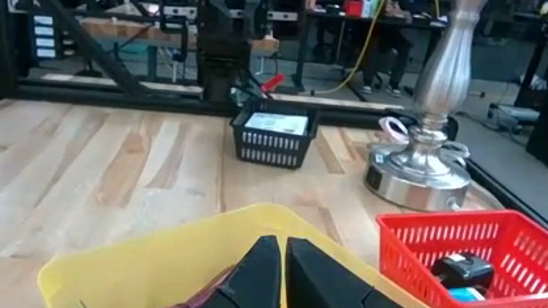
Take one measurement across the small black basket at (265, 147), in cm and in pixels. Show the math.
Physical size ≈ 10.6 cm
Edges: (232, 126), (312, 139)
Size in the image = √((312 − 232)² + (139 − 126)²) = 81 px
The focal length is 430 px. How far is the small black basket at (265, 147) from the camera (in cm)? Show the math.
Depth = focal length × physical size / size in the image = 430 × 10.6 / 81 = 56.3 cm
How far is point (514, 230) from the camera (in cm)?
39.9
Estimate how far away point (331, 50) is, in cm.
416.6
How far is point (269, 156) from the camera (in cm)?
57.3
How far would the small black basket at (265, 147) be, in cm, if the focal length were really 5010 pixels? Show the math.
Depth = focal length × physical size / size in the image = 5010 × 10.6 / 81 = 655.6 cm
